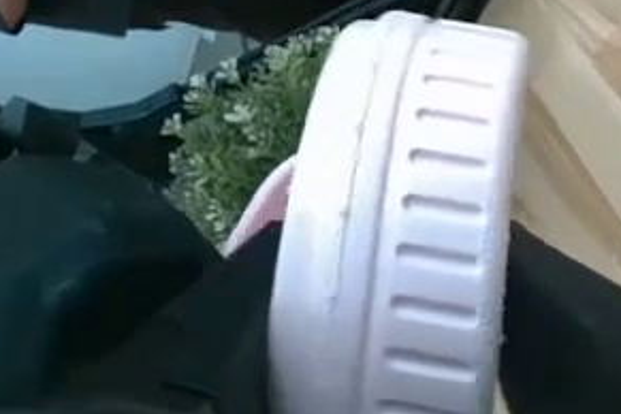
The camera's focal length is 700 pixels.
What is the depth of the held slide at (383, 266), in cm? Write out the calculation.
Physical size ≈ 2.6 cm
Opposite edges: (279, 256), (504, 279)
Apparent size = √((504 − 279)² + (279 − 256)²) = 226 px
Depth = focal length × physical size ÷ apparent size = 700 × 2.6 ÷ 226 = 8.1 cm
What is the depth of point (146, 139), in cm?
50.4
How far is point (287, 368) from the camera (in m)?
0.08
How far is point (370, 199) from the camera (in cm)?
8.2
